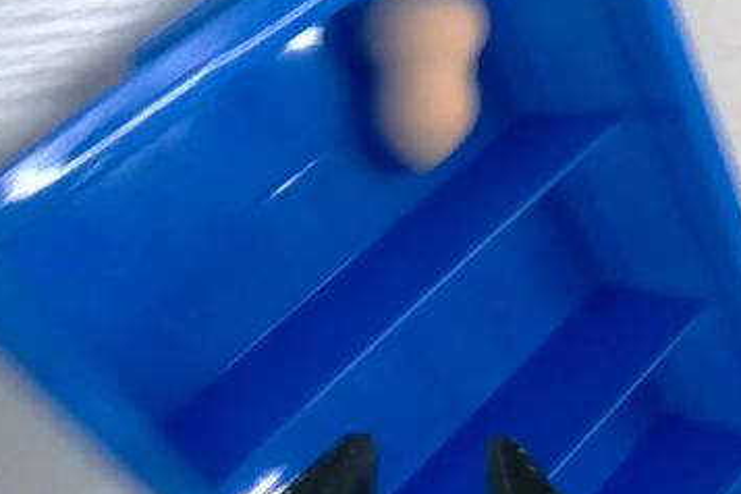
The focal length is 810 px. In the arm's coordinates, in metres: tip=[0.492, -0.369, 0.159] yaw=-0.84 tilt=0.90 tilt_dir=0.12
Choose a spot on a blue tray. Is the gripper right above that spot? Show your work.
Blue tray: at (212, 268)
Going straight down, the gripper lands at: (191, 351)
Offset right in the picture ≈ 0.007 m
Offset up in the picture ≈ 0.026 m
Picture right, in the arm's axes = (cos(yaw), sin(yaw)) = (cos(-0.84), sin(-0.84)) = (0.667, -0.745)
Picture up, in the arm's axes = (-sin(yaw), cos(yaw)) = (0.745, 0.667)
Move = offset right * picture right + offset up * picture up = 0.007 * (0.667, -0.745) + 0.026 * (0.745, 0.667) = (0.024, 0.012) m
Target = tip + move = (0.492, -0.369) + (0.024, 0.012) = (0.516, -0.357) m
Length of the move = sqrt(0.024^2 + 0.012^2) = 0.027 m
Lined up (within 0.02 m)? 0.027 >= 0.02, so no
